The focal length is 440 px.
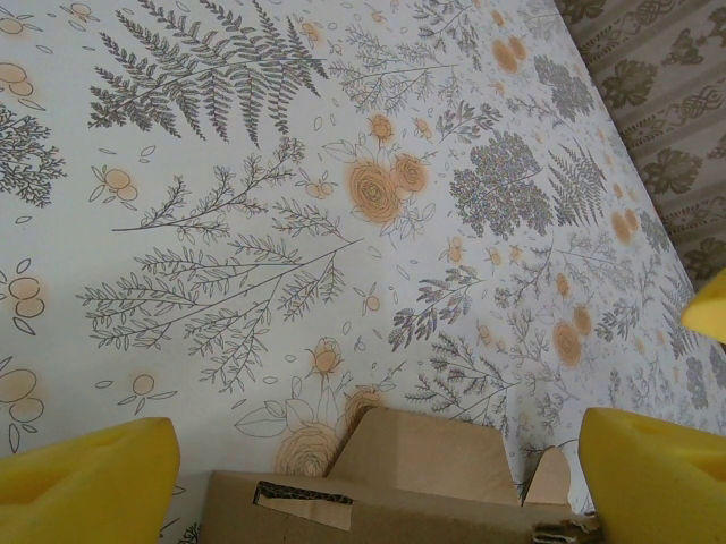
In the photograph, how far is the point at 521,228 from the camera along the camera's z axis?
0.390m

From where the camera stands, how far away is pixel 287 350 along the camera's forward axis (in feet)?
0.749

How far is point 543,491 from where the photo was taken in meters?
0.302

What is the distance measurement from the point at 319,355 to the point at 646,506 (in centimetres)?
18.1

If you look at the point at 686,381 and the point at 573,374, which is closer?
the point at 573,374

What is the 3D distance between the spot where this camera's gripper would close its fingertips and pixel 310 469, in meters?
0.141

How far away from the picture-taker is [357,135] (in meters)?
0.304

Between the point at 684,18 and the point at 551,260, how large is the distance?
42.5cm

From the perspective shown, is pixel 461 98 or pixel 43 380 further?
pixel 461 98

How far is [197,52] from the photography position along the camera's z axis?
248mm

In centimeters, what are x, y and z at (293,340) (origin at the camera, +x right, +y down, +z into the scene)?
(-3.9, 3.6, 23.2)

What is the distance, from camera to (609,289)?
455 millimetres

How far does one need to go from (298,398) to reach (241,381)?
3.2 centimetres

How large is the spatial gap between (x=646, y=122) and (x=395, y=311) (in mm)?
571

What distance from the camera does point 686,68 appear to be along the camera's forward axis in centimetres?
57.6

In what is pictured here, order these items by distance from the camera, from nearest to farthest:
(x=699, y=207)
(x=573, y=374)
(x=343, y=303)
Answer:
(x=343, y=303) → (x=573, y=374) → (x=699, y=207)

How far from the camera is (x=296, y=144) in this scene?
0.270m

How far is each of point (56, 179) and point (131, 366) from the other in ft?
0.285

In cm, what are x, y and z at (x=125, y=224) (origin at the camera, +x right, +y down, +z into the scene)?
(-11.0, -2.2, 20.0)

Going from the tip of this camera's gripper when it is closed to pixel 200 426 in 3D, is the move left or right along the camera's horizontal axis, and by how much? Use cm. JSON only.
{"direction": "left", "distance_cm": 7.5}

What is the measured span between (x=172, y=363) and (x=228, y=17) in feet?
0.688

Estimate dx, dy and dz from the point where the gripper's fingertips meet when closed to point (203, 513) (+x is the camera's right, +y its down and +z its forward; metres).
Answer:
(-0.071, 0.067, 0.090)

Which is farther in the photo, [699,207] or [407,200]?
[699,207]

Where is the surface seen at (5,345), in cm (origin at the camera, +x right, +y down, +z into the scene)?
(-13.5, 2.7, 16.3)

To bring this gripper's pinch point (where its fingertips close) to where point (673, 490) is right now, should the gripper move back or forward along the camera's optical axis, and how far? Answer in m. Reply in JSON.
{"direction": "back", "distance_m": 0.028}

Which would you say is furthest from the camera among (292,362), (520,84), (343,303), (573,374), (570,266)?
(520,84)

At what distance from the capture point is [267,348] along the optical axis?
0.222 m
